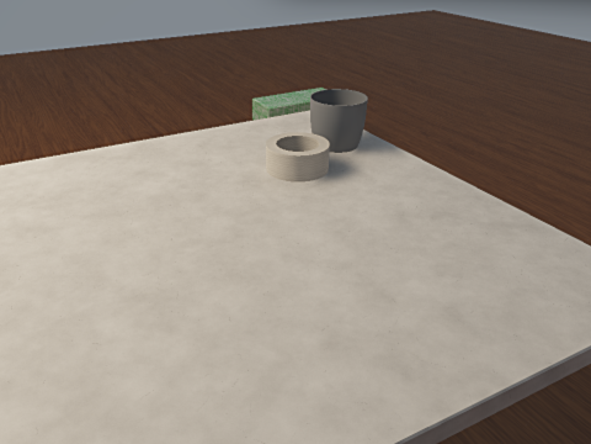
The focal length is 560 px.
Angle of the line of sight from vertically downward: 61°
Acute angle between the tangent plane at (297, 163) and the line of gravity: 0°
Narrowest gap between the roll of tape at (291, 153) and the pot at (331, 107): 3.4 centimeters
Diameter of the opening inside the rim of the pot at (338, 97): 10.4 centimeters
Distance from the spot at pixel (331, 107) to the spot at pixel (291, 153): 14.1 centimeters
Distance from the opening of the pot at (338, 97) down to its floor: 9.0 centimeters
